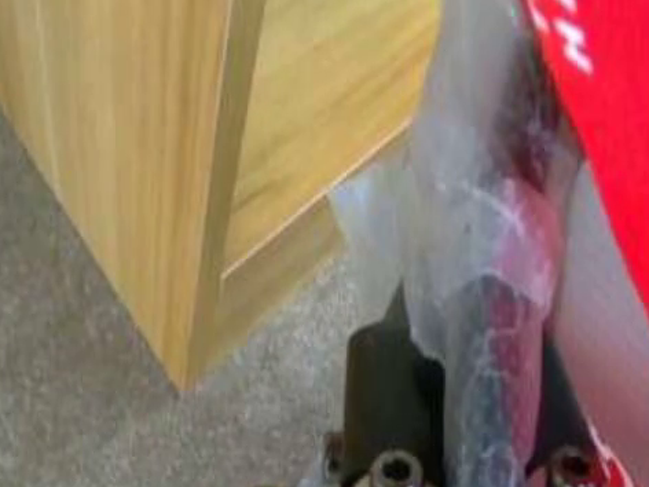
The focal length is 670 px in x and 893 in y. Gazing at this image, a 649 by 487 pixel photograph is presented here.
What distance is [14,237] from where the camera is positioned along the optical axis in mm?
410

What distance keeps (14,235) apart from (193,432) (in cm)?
13.8

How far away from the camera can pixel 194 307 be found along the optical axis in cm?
32.8

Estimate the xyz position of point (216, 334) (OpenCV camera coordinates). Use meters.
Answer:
(-0.058, 0.038, 0.373)

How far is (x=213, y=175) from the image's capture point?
26.5 cm

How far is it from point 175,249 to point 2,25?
14.6cm

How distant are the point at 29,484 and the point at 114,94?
166 mm

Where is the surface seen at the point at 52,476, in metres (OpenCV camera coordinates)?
(-0.143, 0.093, 0.359)

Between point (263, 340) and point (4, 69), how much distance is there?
18.7 cm

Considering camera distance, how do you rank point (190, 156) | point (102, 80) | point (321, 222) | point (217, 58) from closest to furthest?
point (217, 58) < point (190, 156) < point (102, 80) < point (321, 222)

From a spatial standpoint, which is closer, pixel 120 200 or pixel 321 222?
pixel 120 200

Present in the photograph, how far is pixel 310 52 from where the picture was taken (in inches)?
16.12

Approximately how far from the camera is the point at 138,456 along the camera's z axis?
374 millimetres

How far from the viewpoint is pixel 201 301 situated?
1.082 ft

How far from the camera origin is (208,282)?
32.0 cm

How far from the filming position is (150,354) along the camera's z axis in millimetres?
400

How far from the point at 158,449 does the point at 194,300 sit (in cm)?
9.1

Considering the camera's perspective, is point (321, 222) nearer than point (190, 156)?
No

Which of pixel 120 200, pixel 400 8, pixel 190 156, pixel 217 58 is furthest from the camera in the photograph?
pixel 400 8

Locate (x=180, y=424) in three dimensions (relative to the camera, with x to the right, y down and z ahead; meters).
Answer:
(-0.081, 0.078, 0.387)

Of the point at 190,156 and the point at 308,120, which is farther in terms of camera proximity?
the point at 308,120

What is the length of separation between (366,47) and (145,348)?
0.628ft

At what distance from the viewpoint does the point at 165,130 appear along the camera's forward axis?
0.904 ft
